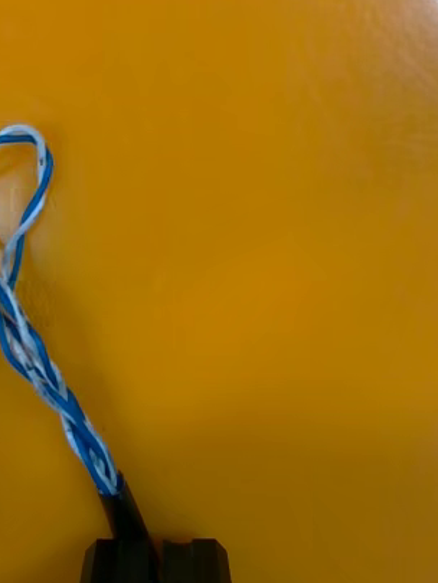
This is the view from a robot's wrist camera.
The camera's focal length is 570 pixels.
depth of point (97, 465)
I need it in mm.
98 millimetres
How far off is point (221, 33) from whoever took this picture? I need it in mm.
87 millimetres
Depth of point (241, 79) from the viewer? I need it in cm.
8.8 centimetres
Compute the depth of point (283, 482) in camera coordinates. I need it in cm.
10.1 centimetres
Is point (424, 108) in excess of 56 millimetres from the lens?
yep
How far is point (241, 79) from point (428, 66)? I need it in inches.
1.1 inches
